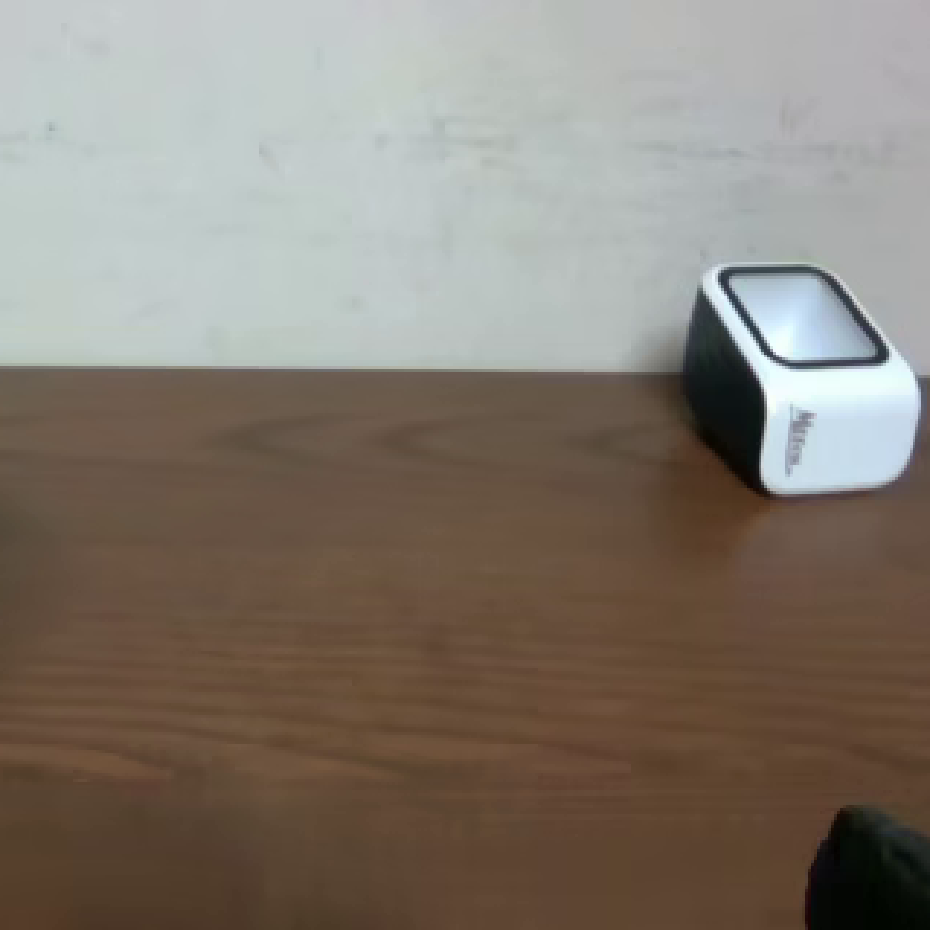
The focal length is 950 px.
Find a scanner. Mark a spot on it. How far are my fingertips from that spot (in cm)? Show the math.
Where the fingertips would meet: at (349, 858), depth ~ 9.5 cm
Scanner: at (803, 379), depth ~ 45.8 cm
Ahead = object depth - fingertip depth = 45.8 - 9.5 = 36.3 cm
Right of the fingertips ~ 21.8 cm
Down from the fingertips ~ -10.4 cm
Distance = sqrt(ahead**2 + right**2 + down**2) = sqrt(36.3**2 + 21.8**2 + (-10.4)**2) = 43.6 cm
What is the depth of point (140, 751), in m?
0.33
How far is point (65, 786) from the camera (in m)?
0.31
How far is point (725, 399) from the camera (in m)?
0.50
